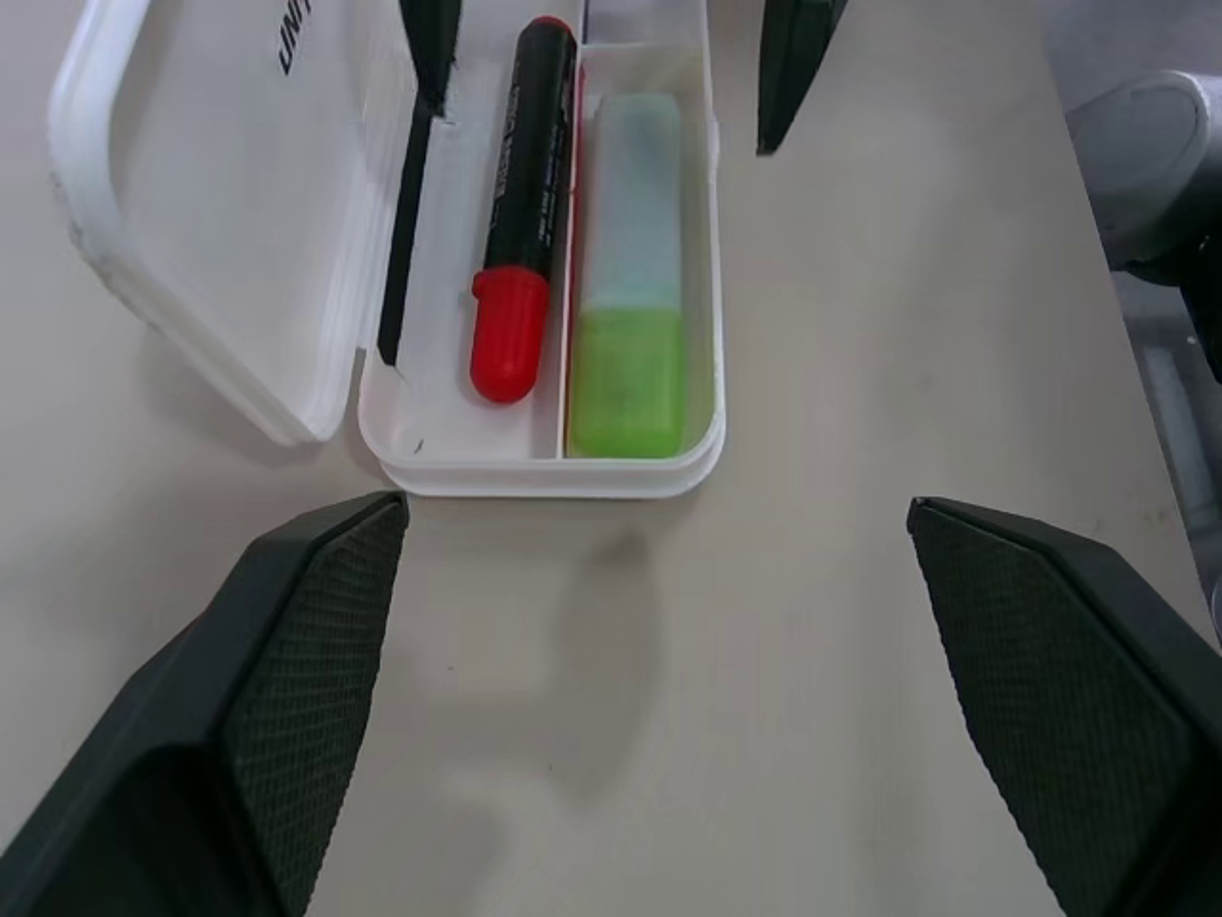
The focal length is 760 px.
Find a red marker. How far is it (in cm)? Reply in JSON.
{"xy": [520, 199], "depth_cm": 19.4}
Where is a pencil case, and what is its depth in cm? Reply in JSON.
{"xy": [556, 469], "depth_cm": 17.0}
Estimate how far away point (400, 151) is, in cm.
19.2
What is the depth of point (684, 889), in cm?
15.1
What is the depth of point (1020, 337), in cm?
19.1
